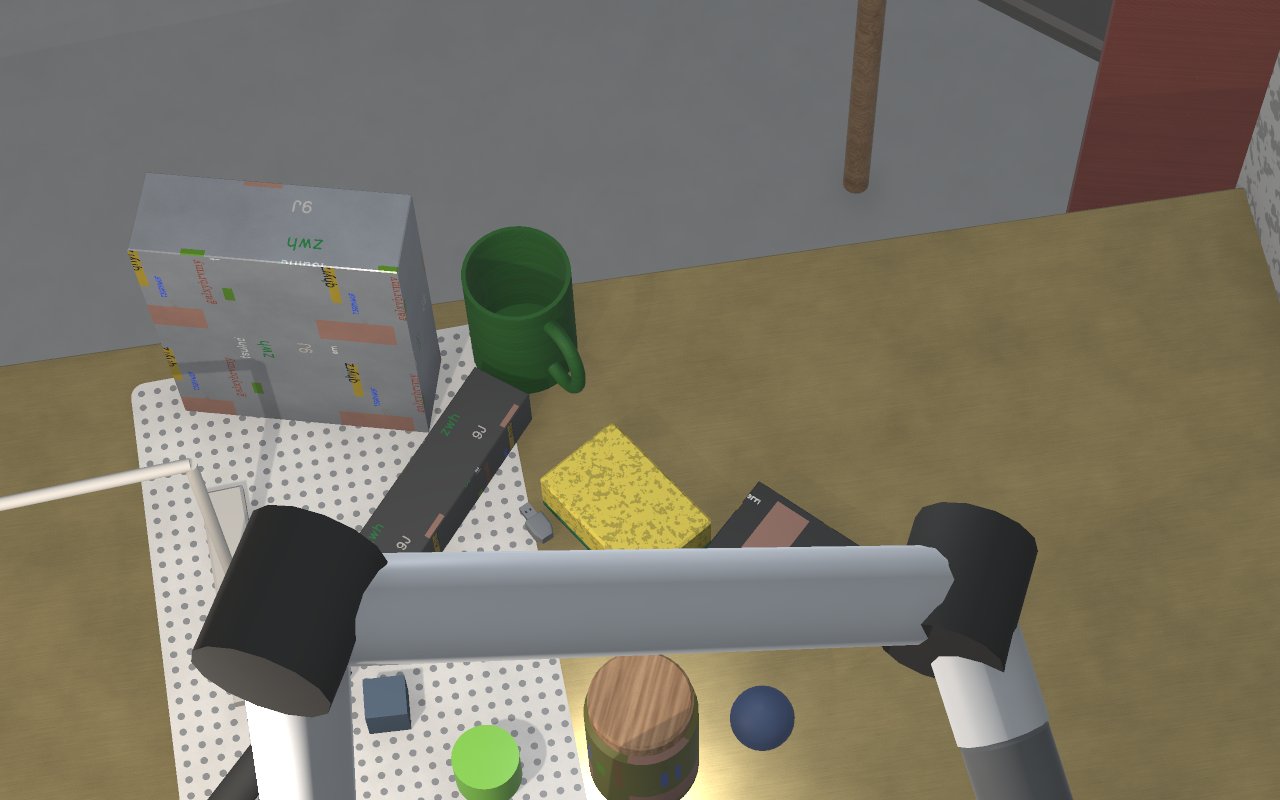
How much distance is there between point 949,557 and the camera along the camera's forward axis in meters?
1.263

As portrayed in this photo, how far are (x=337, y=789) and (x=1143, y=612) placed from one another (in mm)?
732

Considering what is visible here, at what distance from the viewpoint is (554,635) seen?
3.764 ft

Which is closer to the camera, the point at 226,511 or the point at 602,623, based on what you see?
the point at 602,623

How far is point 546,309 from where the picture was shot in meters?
1.811

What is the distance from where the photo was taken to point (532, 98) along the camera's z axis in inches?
116.25

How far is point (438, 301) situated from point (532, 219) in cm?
14.1

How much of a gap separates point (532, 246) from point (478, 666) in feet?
0.967

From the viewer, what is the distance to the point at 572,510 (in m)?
1.815

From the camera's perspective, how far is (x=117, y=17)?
9.901ft

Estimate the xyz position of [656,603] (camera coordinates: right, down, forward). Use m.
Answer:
(0.007, 0.089, 1.171)

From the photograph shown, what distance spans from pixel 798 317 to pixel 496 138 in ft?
3.489

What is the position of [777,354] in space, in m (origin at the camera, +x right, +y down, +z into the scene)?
(0.099, -0.033, 1.912)

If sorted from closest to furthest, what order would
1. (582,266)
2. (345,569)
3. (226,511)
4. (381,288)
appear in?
(345,569), (381,288), (226,511), (582,266)

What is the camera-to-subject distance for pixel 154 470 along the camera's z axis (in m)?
1.646

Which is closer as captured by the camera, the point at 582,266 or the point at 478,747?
the point at 478,747

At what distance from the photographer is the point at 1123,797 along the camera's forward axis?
1748mm
